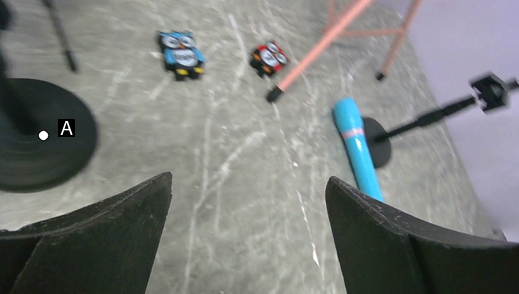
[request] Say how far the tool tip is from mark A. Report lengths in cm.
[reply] 23.0 centimeters
